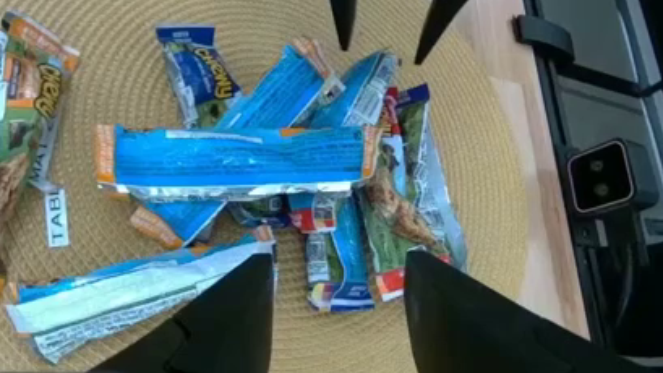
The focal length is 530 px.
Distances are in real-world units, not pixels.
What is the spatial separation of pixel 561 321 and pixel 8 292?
1.088ft

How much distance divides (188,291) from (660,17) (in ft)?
7.89

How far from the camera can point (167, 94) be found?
0.963 feet

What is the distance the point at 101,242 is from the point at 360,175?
0.13 meters

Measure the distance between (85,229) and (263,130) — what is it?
0.10 meters

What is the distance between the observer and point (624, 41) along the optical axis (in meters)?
2.16

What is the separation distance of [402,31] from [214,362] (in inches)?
14.28

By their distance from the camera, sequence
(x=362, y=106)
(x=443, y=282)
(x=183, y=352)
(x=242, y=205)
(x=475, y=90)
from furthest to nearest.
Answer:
(x=475, y=90) → (x=362, y=106) → (x=242, y=205) → (x=443, y=282) → (x=183, y=352)

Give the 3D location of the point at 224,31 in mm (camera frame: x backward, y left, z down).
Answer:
(-324, 67, -97)

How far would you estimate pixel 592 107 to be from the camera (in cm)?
191.9

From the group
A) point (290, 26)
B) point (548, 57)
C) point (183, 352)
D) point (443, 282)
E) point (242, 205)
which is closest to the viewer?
point (183, 352)

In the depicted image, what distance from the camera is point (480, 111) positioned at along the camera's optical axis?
397mm

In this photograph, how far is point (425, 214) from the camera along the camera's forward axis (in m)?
0.32

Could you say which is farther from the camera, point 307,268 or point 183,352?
point 307,268

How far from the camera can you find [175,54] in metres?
0.28

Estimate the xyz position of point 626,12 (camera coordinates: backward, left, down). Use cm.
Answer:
(-221.7, -120.2, -71.3)

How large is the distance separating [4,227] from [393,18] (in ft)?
0.95

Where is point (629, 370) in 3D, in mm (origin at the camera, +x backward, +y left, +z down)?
(-63, -34, 21)

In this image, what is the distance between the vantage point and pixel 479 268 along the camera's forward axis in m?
0.34

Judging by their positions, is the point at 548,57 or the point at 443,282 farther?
the point at 548,57

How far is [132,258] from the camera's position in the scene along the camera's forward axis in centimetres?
25.4

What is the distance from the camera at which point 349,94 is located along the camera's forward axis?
0.991ft

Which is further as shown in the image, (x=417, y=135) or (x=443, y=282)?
(x=417, y=135)
